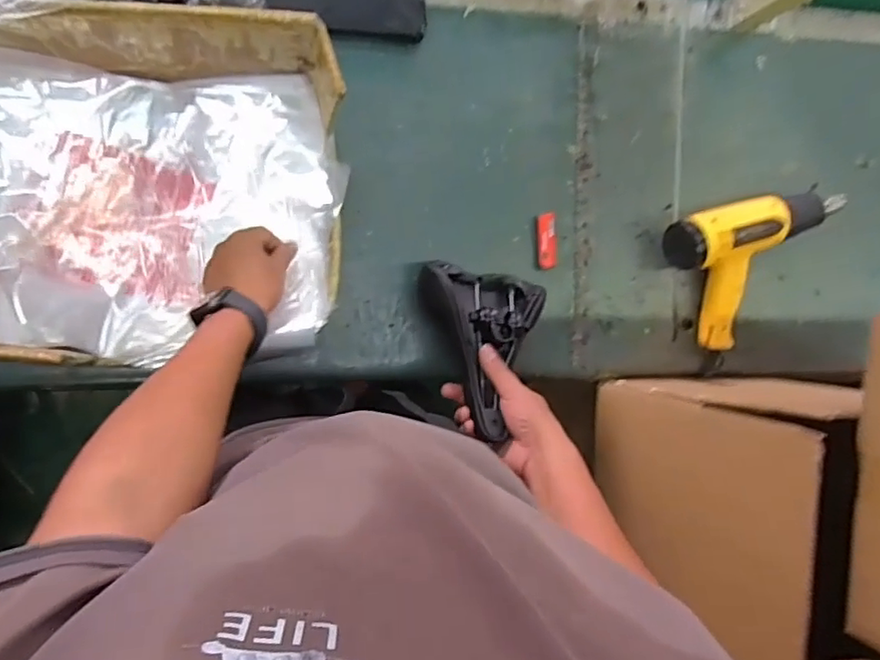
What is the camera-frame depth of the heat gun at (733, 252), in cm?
85.0
